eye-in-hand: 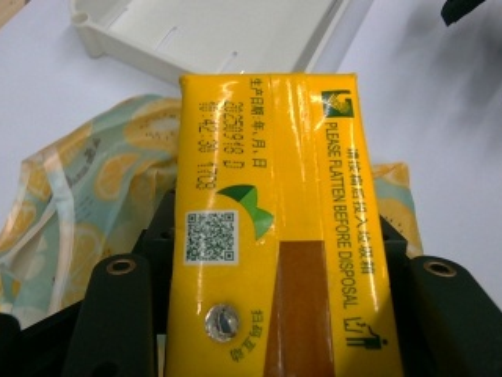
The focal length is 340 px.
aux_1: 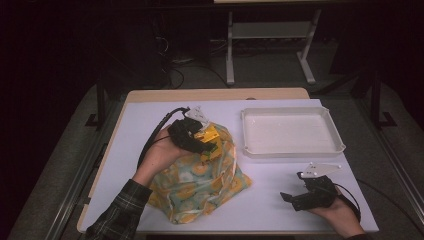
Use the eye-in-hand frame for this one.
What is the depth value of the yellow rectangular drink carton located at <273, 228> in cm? 7.5 cm
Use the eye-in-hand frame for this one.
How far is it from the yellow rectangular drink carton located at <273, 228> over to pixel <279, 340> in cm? 2.2 cm
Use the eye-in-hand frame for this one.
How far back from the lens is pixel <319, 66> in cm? 30.5 cm
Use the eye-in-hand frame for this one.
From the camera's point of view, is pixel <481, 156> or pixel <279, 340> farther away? Pixel <481, 156>
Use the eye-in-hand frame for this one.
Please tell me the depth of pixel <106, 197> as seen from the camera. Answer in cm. 15.0 cm
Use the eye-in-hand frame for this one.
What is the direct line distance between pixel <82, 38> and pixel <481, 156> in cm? 33.9 cm
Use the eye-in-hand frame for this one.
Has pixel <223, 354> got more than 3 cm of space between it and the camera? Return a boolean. True
